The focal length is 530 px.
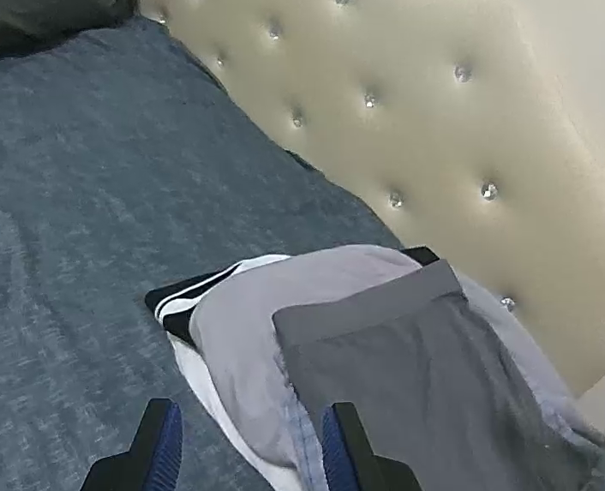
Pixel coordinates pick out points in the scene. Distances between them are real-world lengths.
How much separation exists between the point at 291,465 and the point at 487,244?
1.208 feet

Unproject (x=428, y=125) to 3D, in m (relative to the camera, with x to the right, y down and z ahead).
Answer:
(0.153, -0.145, 0.620)

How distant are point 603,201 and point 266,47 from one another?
0.519 metres

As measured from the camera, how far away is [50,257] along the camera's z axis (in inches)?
20.71

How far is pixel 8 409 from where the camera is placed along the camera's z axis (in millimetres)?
390

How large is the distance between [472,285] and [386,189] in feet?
0.745

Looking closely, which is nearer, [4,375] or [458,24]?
[4,375]

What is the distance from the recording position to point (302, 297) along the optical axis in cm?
42.9

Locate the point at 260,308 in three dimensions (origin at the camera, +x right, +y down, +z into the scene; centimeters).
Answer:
(-3.3, 5.0, 42.6)

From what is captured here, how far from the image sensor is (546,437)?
0.374m

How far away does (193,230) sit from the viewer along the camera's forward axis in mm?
618

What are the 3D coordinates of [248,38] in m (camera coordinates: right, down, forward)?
(-0.080, -0.325, 0.785)

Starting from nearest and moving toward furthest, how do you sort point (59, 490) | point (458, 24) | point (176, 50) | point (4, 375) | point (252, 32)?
point (59, 490), point (4, 375), point (458, 24), point (252, 32), point (176, 50)

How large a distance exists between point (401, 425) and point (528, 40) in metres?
0.420

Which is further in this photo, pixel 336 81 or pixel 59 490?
pixel 336 81

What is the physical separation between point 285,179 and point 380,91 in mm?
180

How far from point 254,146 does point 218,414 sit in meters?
0.444

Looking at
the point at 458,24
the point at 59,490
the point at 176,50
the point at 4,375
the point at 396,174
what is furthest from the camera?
the point at 176,50

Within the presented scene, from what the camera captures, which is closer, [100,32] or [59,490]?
[59,490]

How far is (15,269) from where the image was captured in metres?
0.496

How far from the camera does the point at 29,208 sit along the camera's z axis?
1.850 ft

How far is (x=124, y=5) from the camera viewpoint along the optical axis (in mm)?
883

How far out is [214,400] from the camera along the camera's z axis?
443 mm
